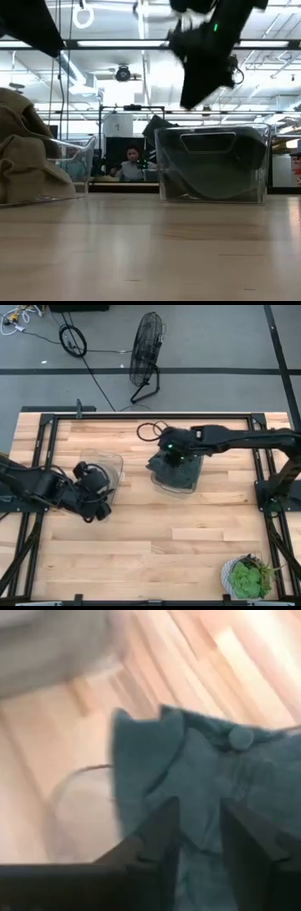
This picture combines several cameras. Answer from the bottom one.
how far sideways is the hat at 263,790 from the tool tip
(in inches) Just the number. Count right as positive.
1.5

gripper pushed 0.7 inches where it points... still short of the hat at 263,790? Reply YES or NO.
YES

